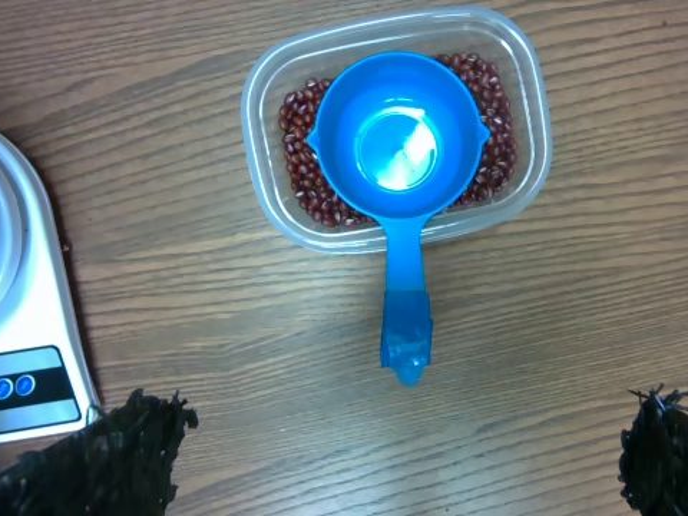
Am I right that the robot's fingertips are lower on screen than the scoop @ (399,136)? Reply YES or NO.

YES.

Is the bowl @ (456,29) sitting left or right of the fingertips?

Right.

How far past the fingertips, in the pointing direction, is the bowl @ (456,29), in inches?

7.8 in.

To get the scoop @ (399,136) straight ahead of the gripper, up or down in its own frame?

Up.

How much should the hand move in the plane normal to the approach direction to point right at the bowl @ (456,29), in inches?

Right 0.9 in; up 3.1 in.

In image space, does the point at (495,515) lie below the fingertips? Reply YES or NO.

YES.

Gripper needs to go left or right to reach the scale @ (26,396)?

Left.

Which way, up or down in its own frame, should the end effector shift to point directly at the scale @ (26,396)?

Down.

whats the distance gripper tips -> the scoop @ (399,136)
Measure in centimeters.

20.9 cm.

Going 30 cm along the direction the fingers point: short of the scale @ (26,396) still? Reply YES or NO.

NO.

